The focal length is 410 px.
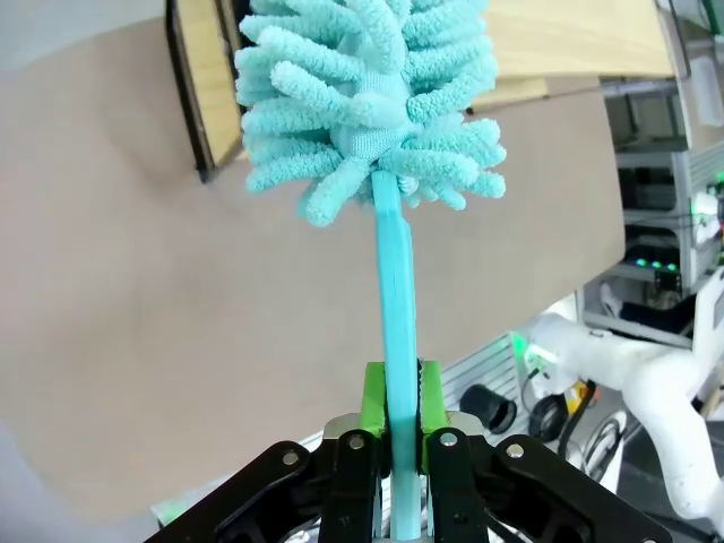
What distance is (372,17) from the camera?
0.094 meters

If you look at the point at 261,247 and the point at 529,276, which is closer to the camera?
the point at 261,247

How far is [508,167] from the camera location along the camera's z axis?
0.631 metres

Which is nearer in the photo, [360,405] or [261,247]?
[261,247]

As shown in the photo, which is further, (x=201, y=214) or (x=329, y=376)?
(x=329, y=376)

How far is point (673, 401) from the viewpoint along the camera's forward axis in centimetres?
55.1

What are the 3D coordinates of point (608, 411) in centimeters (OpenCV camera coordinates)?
(71.5, 39.0, 100.9)

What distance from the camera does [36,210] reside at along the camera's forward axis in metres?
0.362

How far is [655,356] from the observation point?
0.631 metres

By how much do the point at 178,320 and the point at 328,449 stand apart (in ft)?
1.356

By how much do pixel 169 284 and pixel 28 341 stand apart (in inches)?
8.03

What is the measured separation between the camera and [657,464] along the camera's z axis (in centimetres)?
240.3

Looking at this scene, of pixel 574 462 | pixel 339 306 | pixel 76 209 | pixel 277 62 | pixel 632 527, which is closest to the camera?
pixel 632 527

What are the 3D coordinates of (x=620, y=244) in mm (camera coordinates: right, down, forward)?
(588, -76, 811)

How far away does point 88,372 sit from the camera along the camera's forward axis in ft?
1.360

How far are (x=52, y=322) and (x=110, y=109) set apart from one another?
26.1 cm

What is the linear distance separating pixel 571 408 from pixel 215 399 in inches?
34.90

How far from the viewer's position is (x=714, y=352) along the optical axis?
1592 millimetres

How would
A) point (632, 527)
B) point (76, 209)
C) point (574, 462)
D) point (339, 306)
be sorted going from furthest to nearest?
point (574, 462)
point (339, 306)
point (76, 209)
point (632, 527)

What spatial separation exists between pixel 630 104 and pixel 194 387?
3041 mm

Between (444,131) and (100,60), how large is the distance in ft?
1.531

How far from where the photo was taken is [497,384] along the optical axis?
35.08 inches

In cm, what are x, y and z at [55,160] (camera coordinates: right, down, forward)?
(-35.5, -13.6, 36.4)
